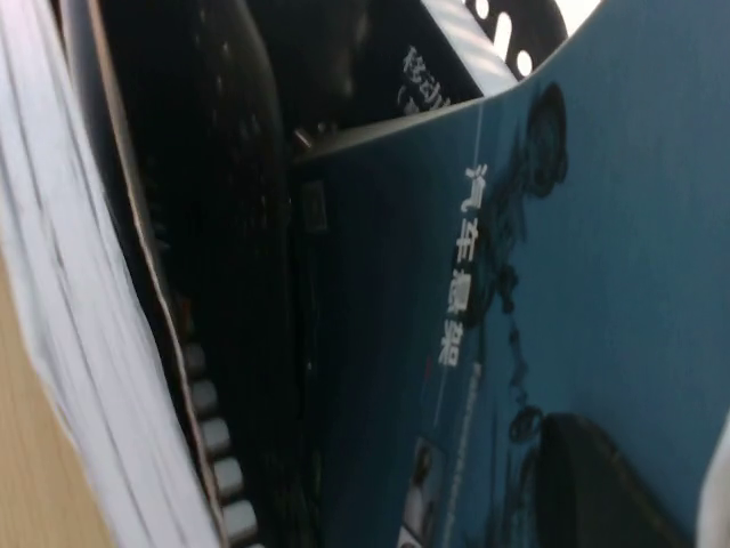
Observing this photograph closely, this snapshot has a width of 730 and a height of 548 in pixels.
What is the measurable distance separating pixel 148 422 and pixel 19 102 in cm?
7.3

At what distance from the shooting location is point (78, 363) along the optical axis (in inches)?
4.90

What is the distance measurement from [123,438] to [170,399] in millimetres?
10

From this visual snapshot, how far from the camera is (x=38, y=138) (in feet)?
0.460

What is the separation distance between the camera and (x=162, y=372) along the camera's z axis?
0.413ft

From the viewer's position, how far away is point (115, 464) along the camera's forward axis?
11.9 cm

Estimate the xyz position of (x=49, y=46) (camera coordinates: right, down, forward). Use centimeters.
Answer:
(-6.7, -5.1, 14.9)

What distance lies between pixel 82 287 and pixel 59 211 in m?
0.017

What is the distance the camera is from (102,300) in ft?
0.422

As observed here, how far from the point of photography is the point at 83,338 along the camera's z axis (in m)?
0.126

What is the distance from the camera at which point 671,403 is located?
92 millimetres

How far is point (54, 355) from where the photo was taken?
125mm

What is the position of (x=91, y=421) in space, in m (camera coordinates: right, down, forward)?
(-0.047, 0.024, 0.121)

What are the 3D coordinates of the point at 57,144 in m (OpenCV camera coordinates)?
(-0.061, -0.028, 0.140)

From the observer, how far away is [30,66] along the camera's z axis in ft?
0.482
